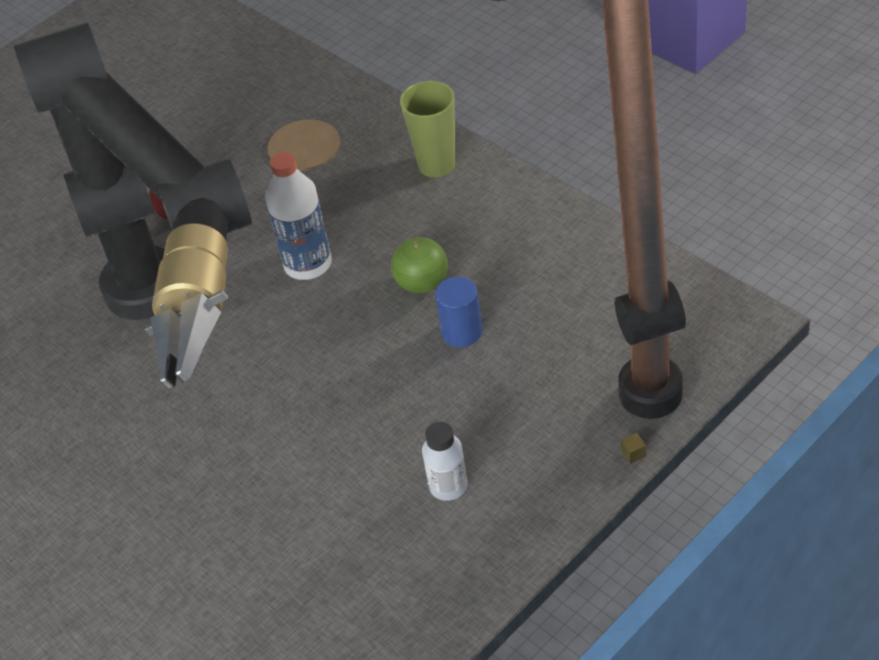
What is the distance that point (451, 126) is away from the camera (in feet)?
6.59

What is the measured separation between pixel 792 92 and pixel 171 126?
146.4cm

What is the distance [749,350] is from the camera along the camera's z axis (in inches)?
71.39

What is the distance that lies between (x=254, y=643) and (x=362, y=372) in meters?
0.37

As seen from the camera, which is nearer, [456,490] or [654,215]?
[654,215]

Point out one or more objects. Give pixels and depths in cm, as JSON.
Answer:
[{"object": "block", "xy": [633, 448], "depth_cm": 171.4}, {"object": "bottle", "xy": [444, 462], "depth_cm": 167.0}]

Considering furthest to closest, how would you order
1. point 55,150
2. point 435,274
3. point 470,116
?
point 470,116 > point 55,150 > point 435,274

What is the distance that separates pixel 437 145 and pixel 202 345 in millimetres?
551

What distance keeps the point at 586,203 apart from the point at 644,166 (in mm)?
474

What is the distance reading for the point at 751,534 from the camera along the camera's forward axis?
4.652ft

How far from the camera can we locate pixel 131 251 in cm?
188.7

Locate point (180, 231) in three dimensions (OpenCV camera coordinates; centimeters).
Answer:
(-27.7, -10.6, 167.0)

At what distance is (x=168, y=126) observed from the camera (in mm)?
2190

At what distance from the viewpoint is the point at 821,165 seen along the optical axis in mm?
3001

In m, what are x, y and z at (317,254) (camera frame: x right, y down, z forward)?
(-0.152, -0.094, 1.941)

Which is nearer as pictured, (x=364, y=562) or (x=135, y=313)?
(x=364, y=562)

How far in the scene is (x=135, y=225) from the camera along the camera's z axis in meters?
1.87

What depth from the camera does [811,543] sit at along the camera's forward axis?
157.4 cm
